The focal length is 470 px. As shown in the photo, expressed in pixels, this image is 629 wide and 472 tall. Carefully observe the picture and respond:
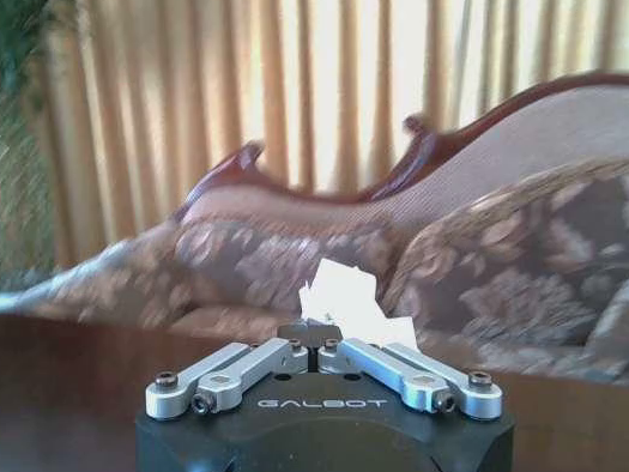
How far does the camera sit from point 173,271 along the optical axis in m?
1.485

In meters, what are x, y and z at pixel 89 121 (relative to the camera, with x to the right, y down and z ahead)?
(-1.188, -0.604, 2.382)

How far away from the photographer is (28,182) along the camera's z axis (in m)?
1.798

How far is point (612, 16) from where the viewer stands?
180.6 cm

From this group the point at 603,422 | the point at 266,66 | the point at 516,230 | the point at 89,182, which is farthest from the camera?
the point at 89,182

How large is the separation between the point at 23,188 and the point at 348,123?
1.380 metres

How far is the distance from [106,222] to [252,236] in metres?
1.399

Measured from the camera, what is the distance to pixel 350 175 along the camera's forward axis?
2163 mm

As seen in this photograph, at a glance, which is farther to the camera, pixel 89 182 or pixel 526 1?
pixel 89 182

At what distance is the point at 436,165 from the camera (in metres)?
1.551

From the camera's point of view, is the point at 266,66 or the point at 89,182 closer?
the point at 266,66

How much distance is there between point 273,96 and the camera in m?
2.144

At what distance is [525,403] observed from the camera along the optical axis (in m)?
0.385

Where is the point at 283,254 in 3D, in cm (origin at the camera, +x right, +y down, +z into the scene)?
(-9.7, 5.7, 144.9)

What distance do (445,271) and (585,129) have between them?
57.9 cm

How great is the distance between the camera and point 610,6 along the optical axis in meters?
1.799

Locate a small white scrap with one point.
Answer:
(349, 297)

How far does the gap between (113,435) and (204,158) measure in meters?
2.094
